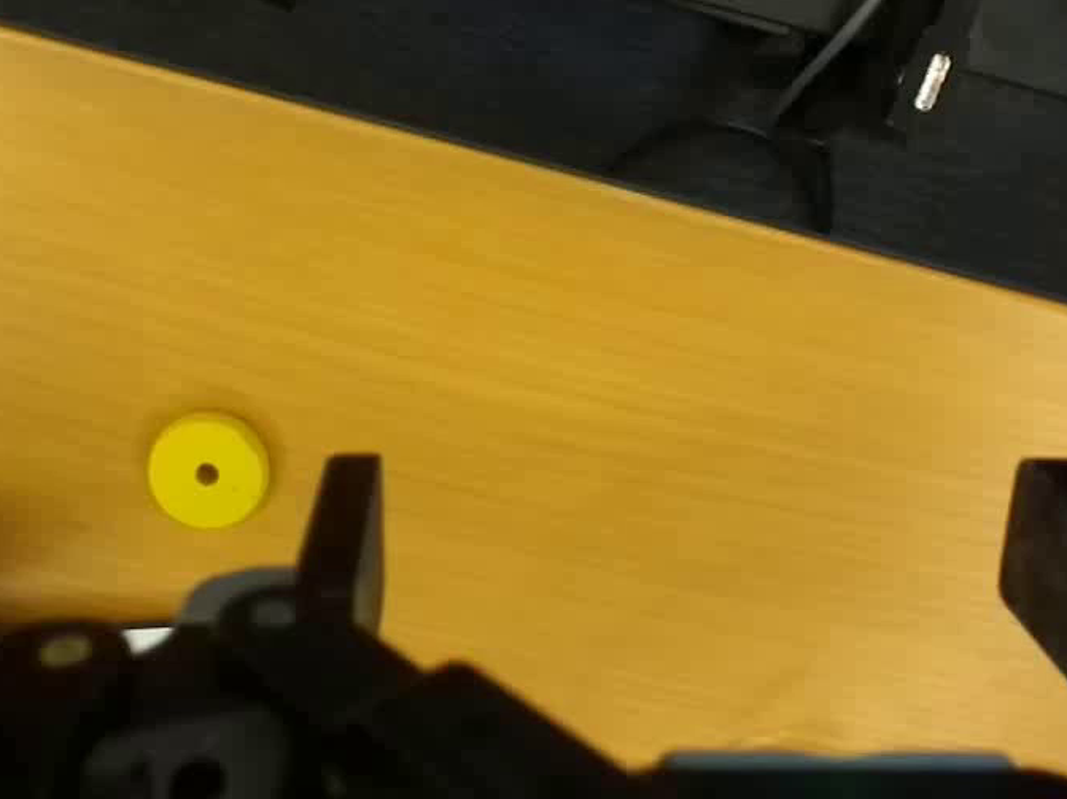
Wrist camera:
(1) What width must the gripper clear to close on the yellow disc in cm? Just the number.
Solution: 3.8
(2) What's the distance to the yellow disc from the camera position in cm? Just the number.
Solution: 36.5
